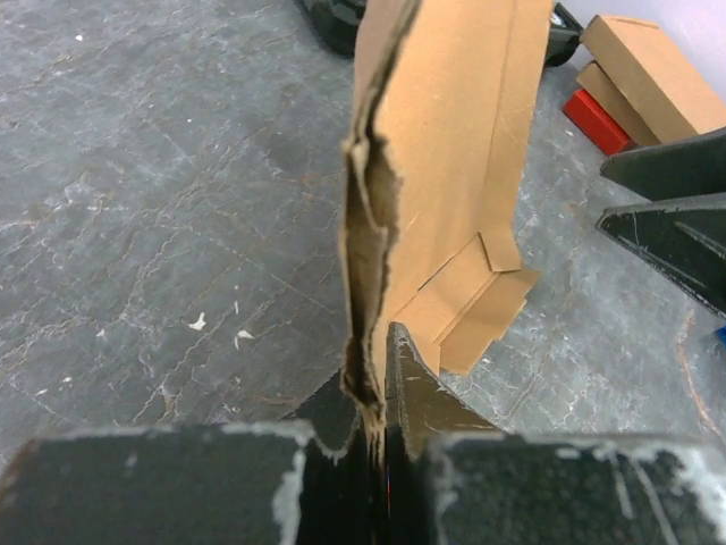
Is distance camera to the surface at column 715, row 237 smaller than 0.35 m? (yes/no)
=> yes
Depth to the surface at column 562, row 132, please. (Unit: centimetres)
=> Maybe 53 cm.
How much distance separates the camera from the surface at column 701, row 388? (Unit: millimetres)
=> It's about 387 mm away.
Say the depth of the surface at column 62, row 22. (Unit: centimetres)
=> It's about 35 cm away.
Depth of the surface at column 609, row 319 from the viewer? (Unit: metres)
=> I'd estimate 0.39 m.
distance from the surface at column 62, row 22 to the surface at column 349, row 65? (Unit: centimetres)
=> They're about 22 cm apart.
